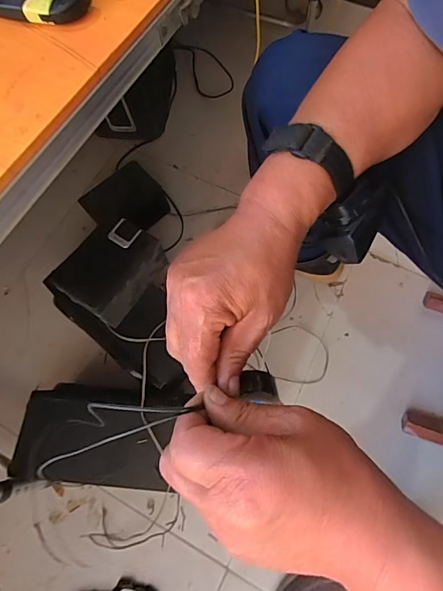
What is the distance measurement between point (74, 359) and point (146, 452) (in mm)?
253

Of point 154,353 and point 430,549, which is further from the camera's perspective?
point 154,353

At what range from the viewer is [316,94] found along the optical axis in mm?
273

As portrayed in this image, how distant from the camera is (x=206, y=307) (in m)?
0.243

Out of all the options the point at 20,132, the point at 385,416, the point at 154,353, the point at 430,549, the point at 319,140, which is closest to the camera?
the point at 430,549

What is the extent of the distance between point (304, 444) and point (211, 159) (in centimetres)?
84.3

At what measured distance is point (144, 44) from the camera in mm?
337

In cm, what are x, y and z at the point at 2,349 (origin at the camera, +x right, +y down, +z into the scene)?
(-41.2, 9.4, 79.5)

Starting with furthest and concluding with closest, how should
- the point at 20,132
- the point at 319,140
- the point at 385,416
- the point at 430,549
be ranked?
the point at 385,416
the point at 20,132
the point at 319,140
the point at 430,549

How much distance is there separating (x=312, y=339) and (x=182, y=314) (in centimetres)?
54.8

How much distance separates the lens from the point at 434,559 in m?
0.198

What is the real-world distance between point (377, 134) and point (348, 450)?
0.672 feet

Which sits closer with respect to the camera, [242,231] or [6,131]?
[242,231]

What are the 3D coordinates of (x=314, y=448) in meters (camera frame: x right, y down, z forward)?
(0.049, 0.078, 0.215)

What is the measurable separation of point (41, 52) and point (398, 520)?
401mm

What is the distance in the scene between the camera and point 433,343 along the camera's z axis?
73.7cm

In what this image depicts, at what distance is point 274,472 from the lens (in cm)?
20.5

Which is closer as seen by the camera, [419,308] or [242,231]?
[242,231]

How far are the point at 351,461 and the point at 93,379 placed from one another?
0.626 m

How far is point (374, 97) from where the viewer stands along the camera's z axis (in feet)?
0.832

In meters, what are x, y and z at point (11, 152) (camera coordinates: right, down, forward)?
(-0.149, -0.103, 0.278)

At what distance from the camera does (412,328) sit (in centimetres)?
74.6

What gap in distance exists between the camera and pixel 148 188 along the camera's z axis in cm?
77.9
